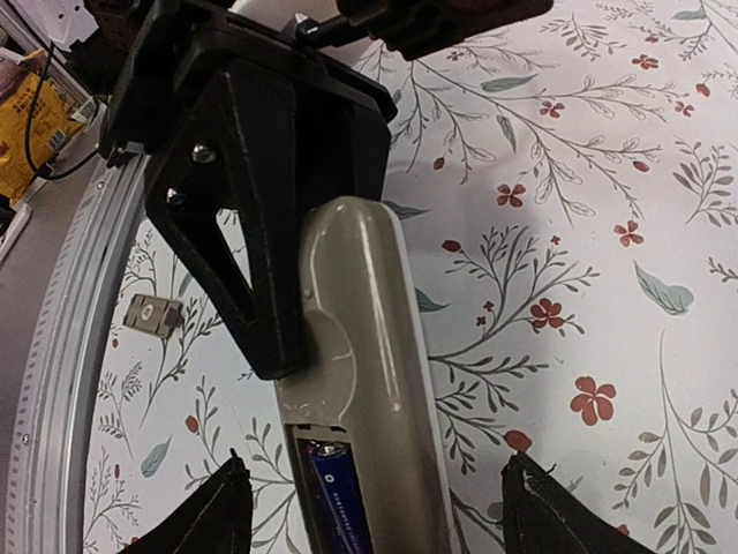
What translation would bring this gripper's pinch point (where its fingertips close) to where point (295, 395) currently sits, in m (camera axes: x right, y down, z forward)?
(-0.020, -0.022, 0.002)

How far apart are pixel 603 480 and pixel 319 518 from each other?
0.089m

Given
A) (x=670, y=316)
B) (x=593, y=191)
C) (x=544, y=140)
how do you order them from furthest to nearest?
1. (x=544, y=140)
2. (x=593, y=191)
3. (x=670, y=316)

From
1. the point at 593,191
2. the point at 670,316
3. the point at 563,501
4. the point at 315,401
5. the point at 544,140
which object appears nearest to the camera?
the point at 563,501

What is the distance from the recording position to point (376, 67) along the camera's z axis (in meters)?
0.256

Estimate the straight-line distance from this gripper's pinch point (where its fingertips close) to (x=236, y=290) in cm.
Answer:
6.2

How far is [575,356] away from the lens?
0.123 m

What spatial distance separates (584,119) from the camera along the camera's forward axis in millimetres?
168

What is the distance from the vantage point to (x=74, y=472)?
0.190m

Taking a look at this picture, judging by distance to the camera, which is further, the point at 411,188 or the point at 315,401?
the point at 411,188

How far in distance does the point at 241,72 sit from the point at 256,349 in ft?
0.232

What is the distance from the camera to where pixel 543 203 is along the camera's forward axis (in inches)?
6.14

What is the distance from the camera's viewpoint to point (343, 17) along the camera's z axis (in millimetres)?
99

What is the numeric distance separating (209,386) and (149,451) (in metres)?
0.055

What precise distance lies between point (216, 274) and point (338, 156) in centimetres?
5.2

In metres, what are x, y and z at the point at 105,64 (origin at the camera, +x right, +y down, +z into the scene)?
(-0.289, -0.229, 0.319)

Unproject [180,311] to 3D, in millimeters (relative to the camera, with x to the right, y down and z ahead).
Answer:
(-111, 21, 211)

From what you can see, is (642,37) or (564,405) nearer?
(564,405)

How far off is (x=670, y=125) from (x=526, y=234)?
0.103 metres

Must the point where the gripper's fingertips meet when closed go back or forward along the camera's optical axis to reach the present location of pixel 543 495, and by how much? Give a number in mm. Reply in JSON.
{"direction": "back", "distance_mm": 25}

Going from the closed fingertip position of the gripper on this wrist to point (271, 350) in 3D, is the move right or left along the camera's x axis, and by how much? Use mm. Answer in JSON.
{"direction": "left", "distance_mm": 25}

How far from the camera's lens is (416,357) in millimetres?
89

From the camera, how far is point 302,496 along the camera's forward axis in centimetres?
9.7

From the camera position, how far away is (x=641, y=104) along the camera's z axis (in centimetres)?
15.9

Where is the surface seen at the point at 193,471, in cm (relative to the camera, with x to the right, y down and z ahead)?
(-8.4, 9.3, 15.8)

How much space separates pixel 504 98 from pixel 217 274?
176 mm

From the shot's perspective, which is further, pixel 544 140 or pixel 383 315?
pixel 544 140
